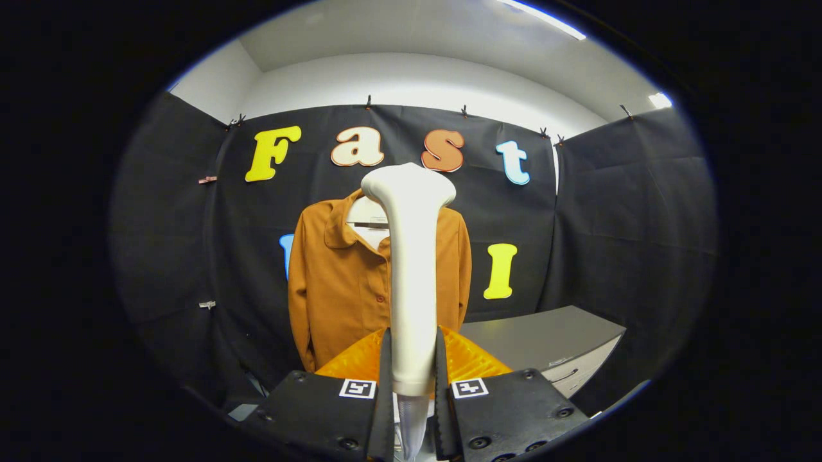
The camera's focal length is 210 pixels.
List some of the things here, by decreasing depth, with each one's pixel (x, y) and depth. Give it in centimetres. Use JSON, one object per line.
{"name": "yellow letter", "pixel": [502, 254], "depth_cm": 93.4}
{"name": "blue letter", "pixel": [512, 154], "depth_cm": 91.2}
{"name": "yellow letter", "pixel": [365, 151], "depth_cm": 82.2}
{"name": "yellow letter", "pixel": [261, 169], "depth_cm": 73.2}
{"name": "black curtain", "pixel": [247, 221], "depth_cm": 72.3}
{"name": "white clothes hanger", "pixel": [368, 219], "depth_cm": 46.4}
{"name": "brown button-up shirt", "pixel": [339, 285], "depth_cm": 43.3}
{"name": "gray drawer cabinet", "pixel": [568, 344], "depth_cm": 37.9}

